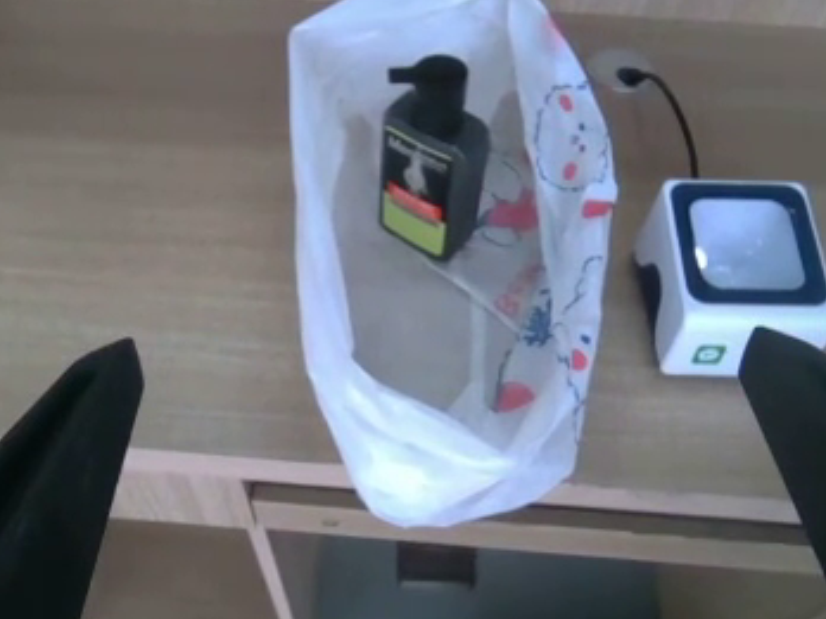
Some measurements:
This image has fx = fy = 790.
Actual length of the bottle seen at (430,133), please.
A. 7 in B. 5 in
B
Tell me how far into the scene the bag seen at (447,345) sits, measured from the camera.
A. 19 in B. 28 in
A
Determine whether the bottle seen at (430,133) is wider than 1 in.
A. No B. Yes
B
